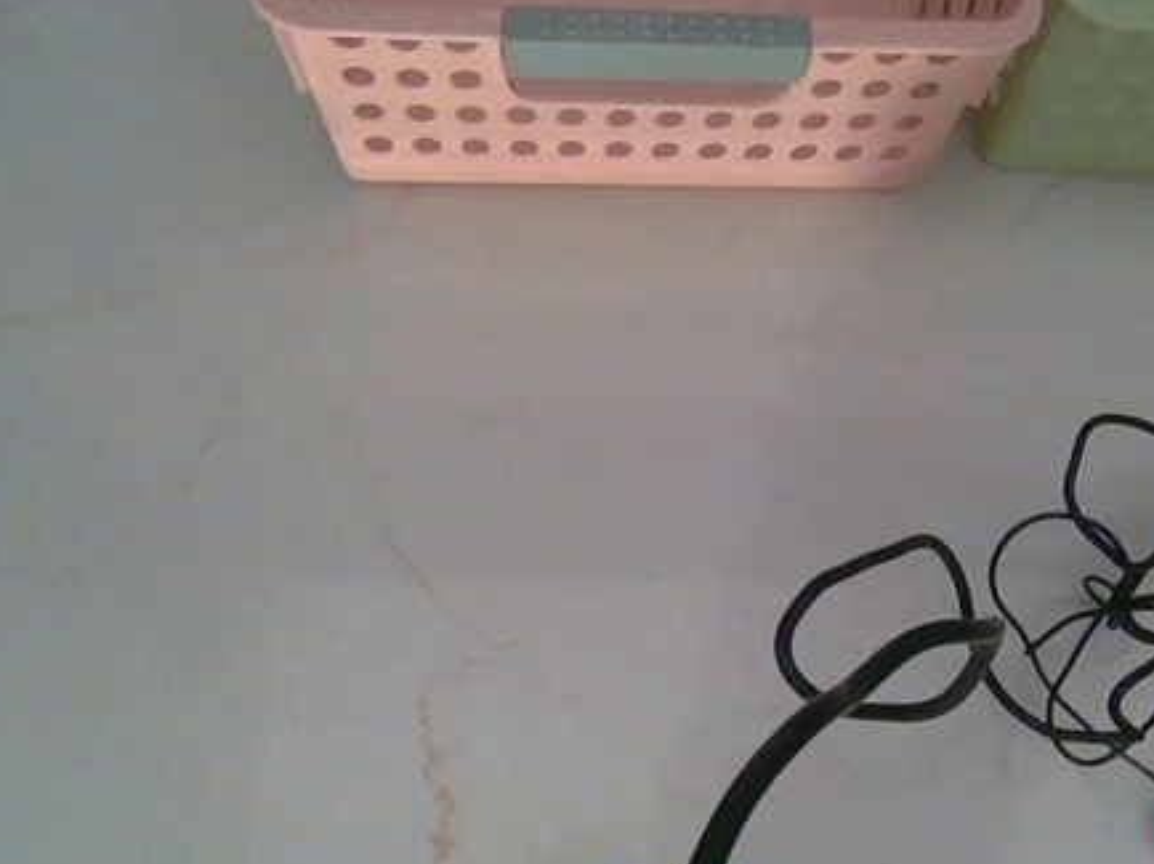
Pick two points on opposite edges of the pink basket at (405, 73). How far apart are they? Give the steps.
Real size ≈ 19.5 cm
Edge pixels: (280, 47), (1017, 47)
Apparent size = 1017 − 280 = 737 px
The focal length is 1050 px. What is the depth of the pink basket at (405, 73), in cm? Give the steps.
Distance = focal length × real size / apparent size = 1050 × 19.5 / 737 = 27.8 cm
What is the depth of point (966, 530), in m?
0.32
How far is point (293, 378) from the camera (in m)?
0.32
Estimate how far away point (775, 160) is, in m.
0.33
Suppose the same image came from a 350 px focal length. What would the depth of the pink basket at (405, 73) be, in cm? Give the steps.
Distance = focal length × real size / apparent size = 350 × 19.5 / 737 = 9.3 cm
